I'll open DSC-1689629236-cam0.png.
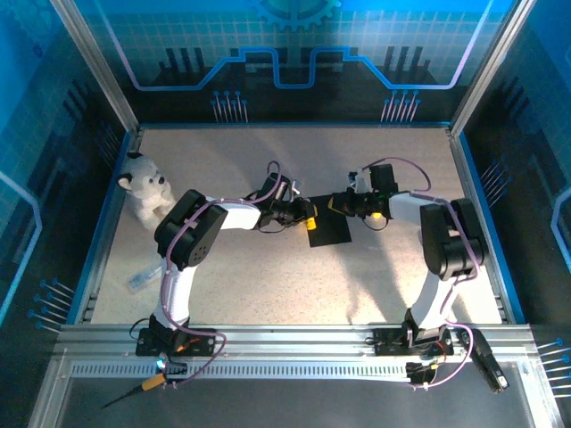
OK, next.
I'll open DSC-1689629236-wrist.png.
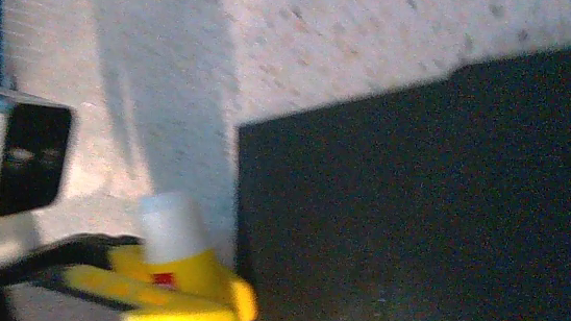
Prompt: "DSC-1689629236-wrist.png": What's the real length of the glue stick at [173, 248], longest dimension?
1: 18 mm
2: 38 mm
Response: 2

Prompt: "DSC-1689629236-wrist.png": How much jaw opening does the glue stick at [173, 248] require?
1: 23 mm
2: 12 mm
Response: 1

